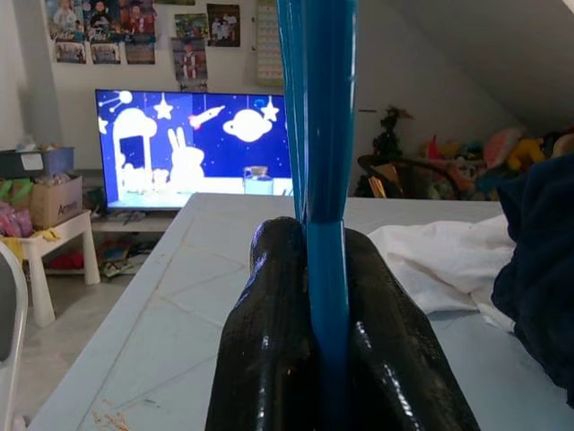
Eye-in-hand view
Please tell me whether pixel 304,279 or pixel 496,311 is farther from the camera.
It's pixel 496,311.
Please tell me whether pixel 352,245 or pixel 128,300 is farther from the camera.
It's pixel 128,300.
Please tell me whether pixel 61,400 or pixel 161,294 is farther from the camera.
It's pixel 161,294.
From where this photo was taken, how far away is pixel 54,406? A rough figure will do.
It's roughly 216 mm from the lens.
